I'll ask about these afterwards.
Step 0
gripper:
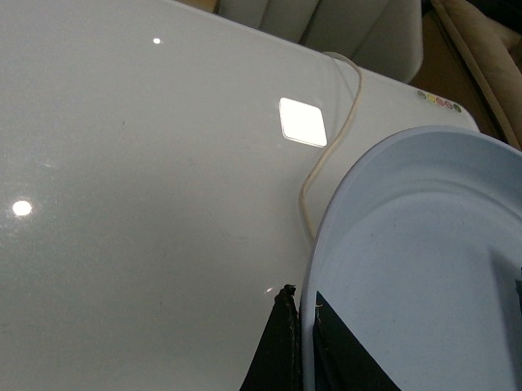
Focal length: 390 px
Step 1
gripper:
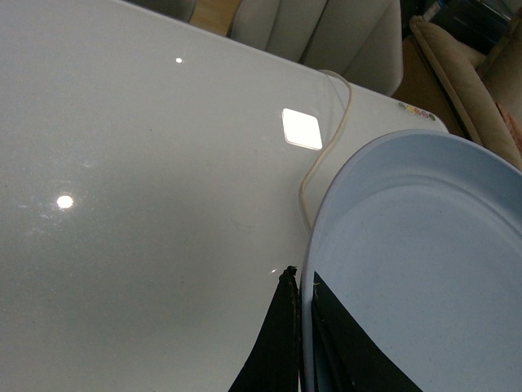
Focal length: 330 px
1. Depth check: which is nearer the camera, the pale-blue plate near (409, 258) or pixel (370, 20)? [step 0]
The pale-blue plate near (409, 258).
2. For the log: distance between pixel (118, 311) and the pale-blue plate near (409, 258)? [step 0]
10.7 inches.
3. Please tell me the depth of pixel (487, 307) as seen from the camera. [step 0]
5.7 inches.
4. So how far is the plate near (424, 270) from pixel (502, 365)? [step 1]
1.8 inches.
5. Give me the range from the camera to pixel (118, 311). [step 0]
13.0 inches.
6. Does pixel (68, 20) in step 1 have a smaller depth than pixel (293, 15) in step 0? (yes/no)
Yes.
